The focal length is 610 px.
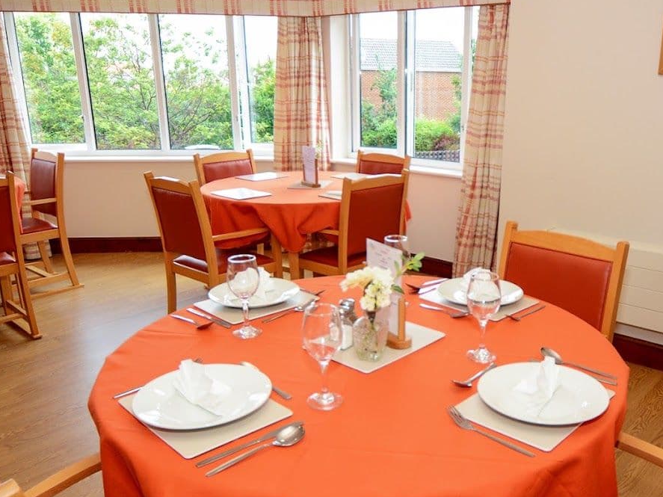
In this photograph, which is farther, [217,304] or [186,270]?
[186,270]

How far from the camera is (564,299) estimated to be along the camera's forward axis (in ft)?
6.24

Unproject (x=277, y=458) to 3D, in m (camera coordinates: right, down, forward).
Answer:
(-0.09, 0.37, 1.07)

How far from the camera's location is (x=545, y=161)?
10.3ft

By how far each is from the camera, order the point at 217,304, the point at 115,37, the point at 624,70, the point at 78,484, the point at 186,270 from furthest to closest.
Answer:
the point at 115,37
the point at 186,270
the point at 624,70
the point at 78,484
the point at 217,304

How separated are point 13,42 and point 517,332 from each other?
5148 millimetres

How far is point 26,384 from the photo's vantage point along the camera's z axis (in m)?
3.06

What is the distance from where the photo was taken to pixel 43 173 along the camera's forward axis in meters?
4.44

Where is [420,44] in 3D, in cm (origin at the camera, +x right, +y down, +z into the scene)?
(68, -153, 467)

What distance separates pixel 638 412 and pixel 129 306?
308 centimetres

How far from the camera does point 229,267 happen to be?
162cm

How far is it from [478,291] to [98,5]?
4.60 metres

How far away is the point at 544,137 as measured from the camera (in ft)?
10.2

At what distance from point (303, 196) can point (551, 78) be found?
147cm

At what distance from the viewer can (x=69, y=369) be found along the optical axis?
3215mm

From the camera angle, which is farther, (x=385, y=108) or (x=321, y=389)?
(x=385, y=108)

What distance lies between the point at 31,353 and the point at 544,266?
2.77 metres

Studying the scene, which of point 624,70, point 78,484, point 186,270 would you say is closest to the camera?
point 78,484

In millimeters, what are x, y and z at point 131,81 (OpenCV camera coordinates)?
(-1658, -1388, 5406)

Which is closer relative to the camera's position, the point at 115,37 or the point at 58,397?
the point at 58,397

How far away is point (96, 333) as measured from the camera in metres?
3.66

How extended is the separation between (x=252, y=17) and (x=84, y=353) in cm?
323

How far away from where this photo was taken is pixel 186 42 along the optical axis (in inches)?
211
